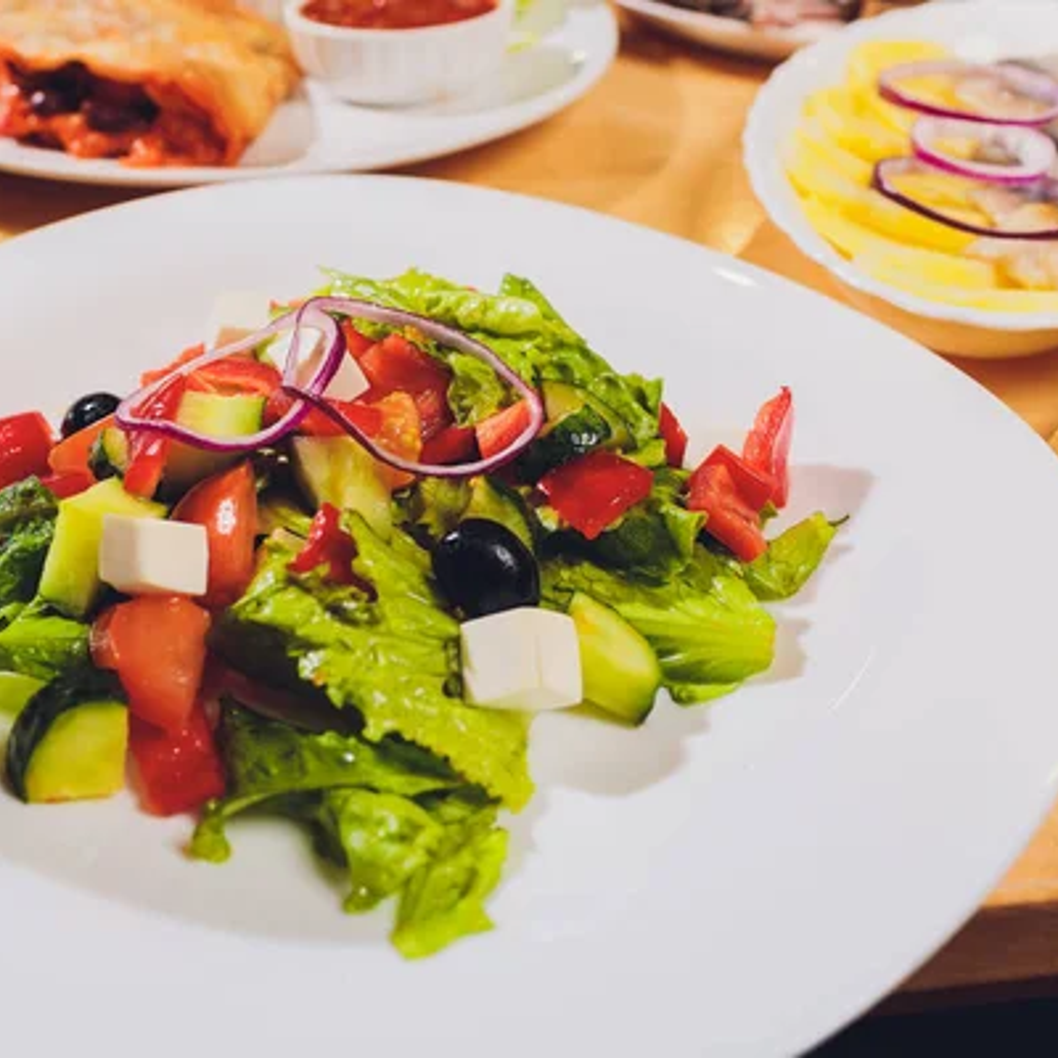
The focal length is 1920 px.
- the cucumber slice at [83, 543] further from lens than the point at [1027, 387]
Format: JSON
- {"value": false}
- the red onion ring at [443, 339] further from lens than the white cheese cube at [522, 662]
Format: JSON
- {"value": true}
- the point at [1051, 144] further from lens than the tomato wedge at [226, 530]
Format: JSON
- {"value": true}
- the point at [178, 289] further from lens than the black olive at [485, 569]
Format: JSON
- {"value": true}
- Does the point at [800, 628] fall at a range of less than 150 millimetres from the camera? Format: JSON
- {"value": false}
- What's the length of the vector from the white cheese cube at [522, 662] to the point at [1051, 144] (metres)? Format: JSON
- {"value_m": 0.262}
